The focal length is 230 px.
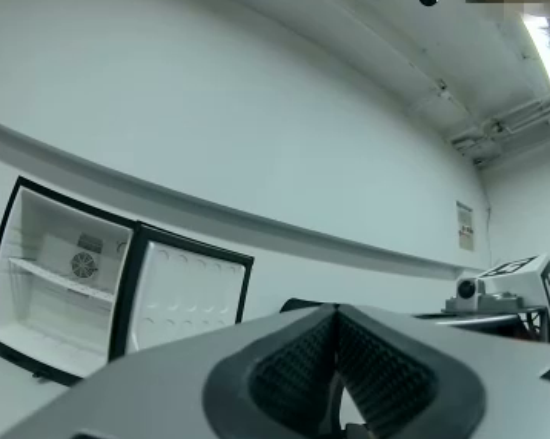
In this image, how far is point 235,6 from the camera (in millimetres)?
1418

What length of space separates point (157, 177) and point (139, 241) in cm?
68.4

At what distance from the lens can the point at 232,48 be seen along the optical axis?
1.365 metres

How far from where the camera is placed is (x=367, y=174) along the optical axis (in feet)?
5.309

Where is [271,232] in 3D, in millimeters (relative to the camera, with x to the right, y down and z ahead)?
(-23, 76, 1365)

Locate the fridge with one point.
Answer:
(71, 278)

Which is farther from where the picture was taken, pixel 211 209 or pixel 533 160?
pixel 533 160

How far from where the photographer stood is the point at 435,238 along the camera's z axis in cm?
181.3

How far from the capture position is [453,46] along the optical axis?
4.354ft

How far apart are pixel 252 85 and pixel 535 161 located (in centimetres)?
341.5

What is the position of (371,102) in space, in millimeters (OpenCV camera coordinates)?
(823, -1049, 1772)

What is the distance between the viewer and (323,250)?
4.797 ft

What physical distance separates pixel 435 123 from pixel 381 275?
1912 mm

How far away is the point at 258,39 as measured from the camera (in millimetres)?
1452

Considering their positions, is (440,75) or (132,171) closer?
(132,171)

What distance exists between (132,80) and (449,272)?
2.988m

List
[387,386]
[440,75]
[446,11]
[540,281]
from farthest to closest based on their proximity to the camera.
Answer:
1. [440,75]
2. [446,11]
3. [540,281]
4. [387,386]

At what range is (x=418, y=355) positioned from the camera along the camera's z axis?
61 millimetres
